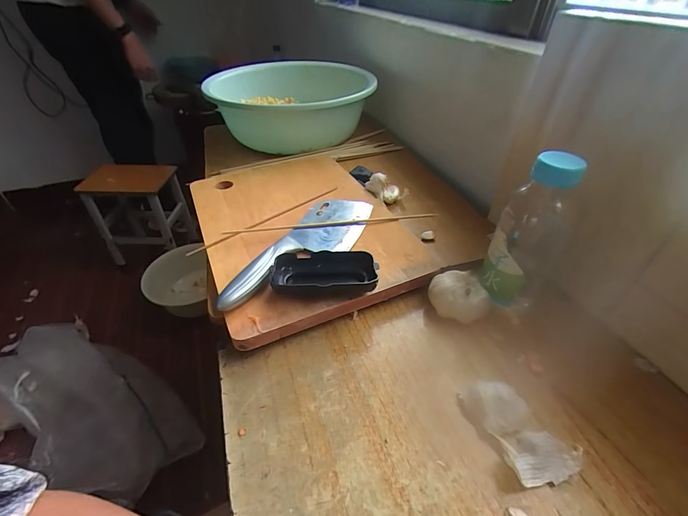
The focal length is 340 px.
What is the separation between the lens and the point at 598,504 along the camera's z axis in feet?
0.780

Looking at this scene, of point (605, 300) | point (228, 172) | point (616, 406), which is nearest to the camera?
point (616, 406)

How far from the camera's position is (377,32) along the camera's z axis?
0.505m

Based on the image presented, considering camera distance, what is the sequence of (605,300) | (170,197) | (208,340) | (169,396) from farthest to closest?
(170,197) → (208,340) → (169,396) → (605,300)

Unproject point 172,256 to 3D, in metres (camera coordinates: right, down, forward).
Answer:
(-0.575, -0.004, 1.130)

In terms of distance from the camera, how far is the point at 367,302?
352 mm

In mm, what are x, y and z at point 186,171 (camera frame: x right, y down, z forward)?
(-496, -273, 1064)

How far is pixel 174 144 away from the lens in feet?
3.218

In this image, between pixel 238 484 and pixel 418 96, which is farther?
pixel 418 96

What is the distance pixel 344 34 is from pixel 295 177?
8.39 inches

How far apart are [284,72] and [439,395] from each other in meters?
0.531

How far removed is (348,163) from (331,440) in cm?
42.3

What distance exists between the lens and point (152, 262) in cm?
113.8

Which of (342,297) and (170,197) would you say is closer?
(342,297)

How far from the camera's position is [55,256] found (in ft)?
3.775

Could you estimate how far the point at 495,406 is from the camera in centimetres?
27.7

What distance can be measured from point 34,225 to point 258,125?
3.751ft

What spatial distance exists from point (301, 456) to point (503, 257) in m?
0.253

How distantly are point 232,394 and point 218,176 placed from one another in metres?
0.322

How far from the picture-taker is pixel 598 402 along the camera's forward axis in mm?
288

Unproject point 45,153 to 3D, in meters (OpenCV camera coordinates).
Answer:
(-0.816, -0.285, 0.920)

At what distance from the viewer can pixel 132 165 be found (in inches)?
37.84

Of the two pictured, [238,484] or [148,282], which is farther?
[148,282]
